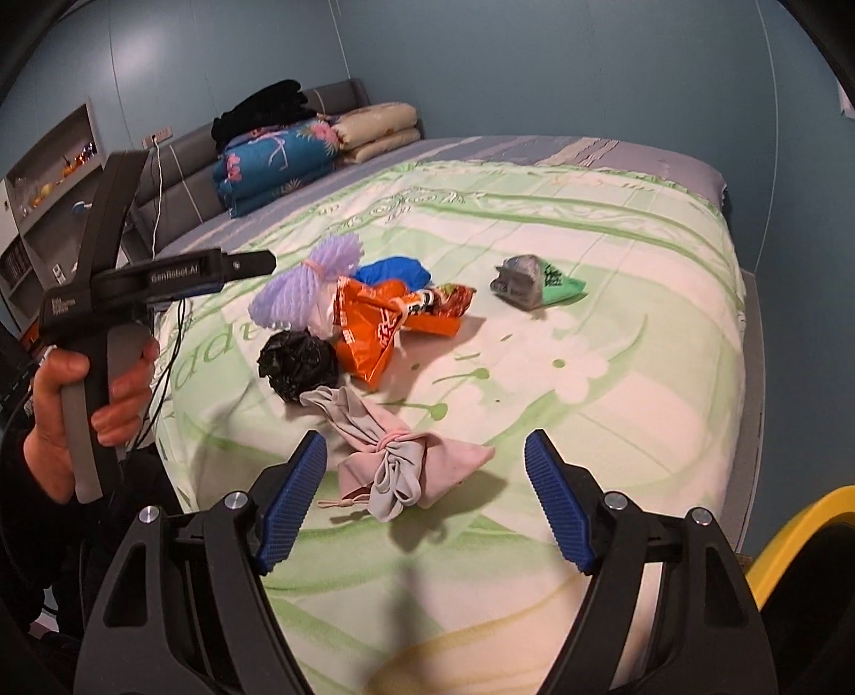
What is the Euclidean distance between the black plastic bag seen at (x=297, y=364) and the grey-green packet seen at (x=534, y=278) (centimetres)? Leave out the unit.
20.4
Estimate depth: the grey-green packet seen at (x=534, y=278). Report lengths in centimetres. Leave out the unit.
26.7
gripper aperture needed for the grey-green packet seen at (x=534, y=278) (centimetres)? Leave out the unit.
7.1
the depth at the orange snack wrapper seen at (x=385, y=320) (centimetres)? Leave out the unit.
23.7
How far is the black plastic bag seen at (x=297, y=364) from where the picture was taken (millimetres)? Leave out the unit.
231
